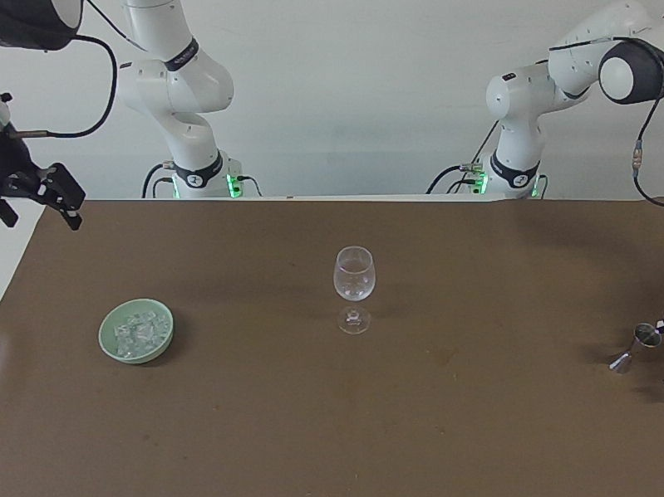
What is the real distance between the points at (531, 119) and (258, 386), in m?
0.83
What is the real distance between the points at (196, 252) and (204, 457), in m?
0.47
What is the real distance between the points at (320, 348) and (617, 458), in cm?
56.7
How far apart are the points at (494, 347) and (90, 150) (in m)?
1.62
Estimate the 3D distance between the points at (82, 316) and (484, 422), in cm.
82.1
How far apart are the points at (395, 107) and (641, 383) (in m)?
1.21
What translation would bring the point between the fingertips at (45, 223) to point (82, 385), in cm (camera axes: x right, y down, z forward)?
-7.4, 26.6, 23.4
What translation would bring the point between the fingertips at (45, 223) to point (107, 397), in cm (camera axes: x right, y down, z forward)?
-2.3, 28.8, 22.4
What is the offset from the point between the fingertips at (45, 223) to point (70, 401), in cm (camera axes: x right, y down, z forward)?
-8.7, 29.2, 21.6
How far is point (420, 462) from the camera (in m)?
0.88
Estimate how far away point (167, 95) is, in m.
1.09
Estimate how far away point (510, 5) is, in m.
1.49
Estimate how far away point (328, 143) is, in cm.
185.7
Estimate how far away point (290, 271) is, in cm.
111.7
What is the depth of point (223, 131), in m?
1.79
